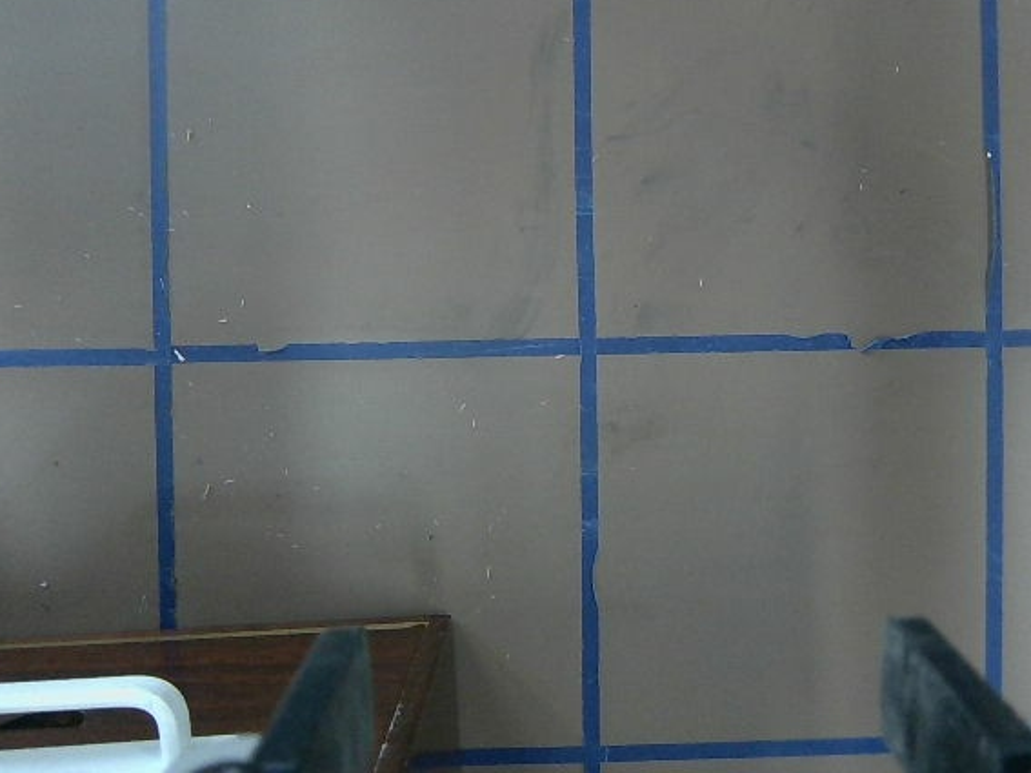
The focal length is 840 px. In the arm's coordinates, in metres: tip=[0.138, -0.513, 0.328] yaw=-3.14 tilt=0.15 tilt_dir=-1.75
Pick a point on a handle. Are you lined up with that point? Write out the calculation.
Handle: pixel (150, 695)
Spot straight below the gripper: (568, 464)
Error right in the image ≈ -0.183 m
Error up in the image ≈ -0.081 m
Image right, in the arm's axes = (cos(yaw), sin(yaw)) = (cos(-3.14), sin(-3.14)) = (-1.000, -0.002)
Image up, in the arm's axes = (-sin(yaw), cos(yaw)) = (0.002, -1.000)
Move = error right × image right + error up × image up = -0.183 × (-1.000, -0.002) + (-0.081) × (0.002, -1.000) = (0.183, 0.081) m
Goal = tip + move = (0.138, -0.513) + (0.183, 0.081) = (0.321, -0.432) m
Length of the move = √(0.183² + 0.081²) = 0.200 m
Lined up (within 0.02 m)? 0.200 ≥ 0.02, so no
